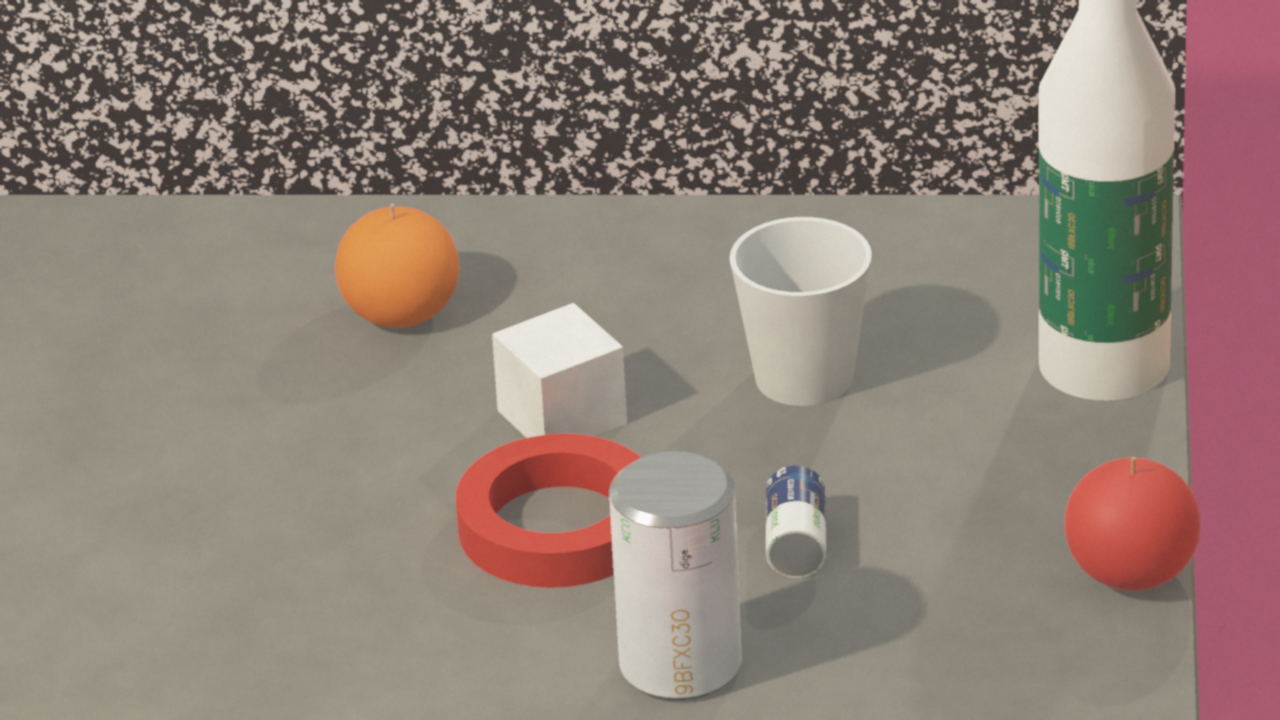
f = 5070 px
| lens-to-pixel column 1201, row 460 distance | 4.0 m |
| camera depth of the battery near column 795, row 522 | 2.8 m |
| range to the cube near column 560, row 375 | 2.9 m |
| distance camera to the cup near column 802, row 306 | 2.9 m |
